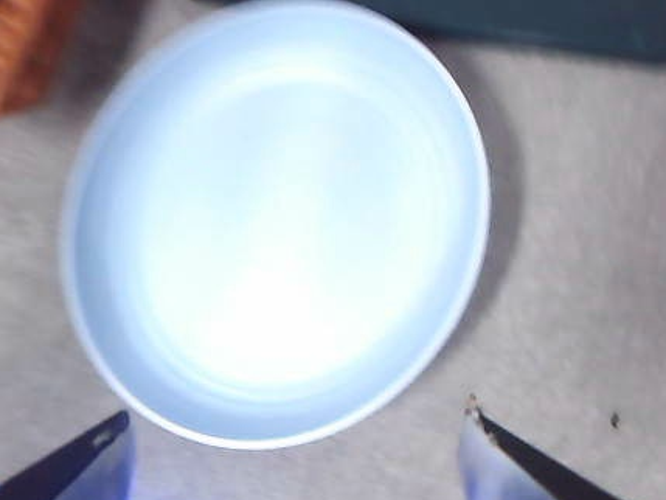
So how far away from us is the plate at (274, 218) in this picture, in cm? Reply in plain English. Around 33.1 centimeters.
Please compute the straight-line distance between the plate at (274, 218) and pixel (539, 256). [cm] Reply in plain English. roughly 12.0 centimeters
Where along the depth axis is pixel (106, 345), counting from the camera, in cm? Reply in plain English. I'd say 32.9 centimeters.
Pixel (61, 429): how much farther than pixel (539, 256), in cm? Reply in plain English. by 5.2 centimeters
